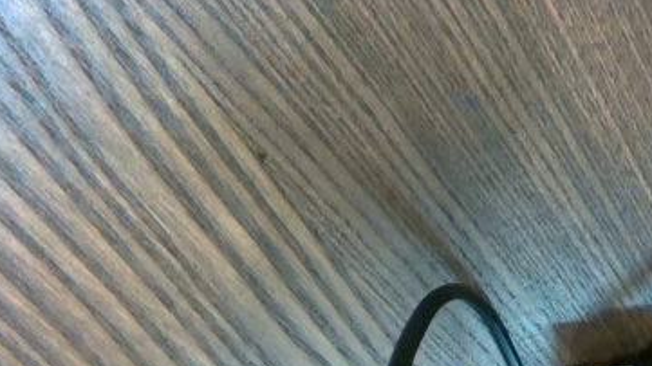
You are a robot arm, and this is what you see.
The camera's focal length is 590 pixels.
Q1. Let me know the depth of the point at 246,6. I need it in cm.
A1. 10.4 centimeters.

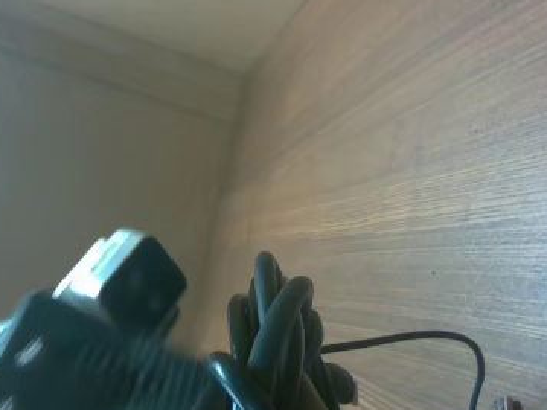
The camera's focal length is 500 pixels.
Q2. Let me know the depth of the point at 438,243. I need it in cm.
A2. 34.9 centimeters.

